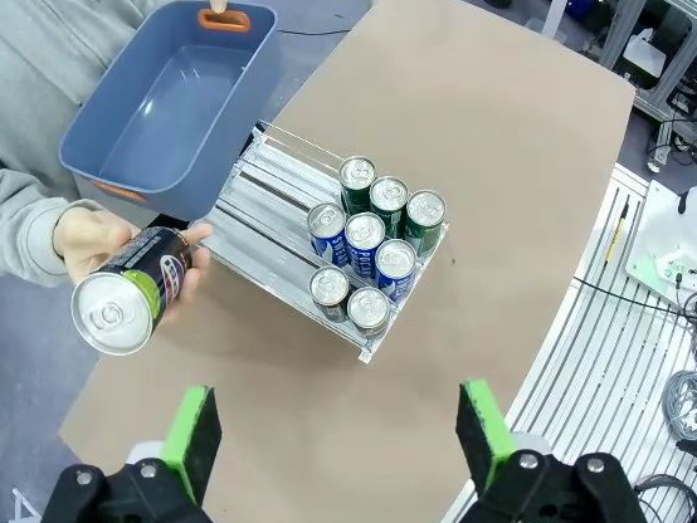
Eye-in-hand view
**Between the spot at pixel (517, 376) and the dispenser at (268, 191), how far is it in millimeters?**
Looks like 501 millimetres.

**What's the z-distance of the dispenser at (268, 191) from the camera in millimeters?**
Estimated at 753 millimetres.

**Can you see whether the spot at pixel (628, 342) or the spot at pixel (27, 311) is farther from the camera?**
The spot at pixel (27, 311), by depth.

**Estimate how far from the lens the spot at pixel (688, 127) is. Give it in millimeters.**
It's roughly 1589 millimetres from the lens.

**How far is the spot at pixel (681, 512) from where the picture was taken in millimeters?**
About 631 millimetres from the camera.

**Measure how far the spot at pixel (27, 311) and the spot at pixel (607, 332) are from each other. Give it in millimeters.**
Somewhere around 2123 millimetres.

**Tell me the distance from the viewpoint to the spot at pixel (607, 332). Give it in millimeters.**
Roughly 773 millimetres from the viewpoint.

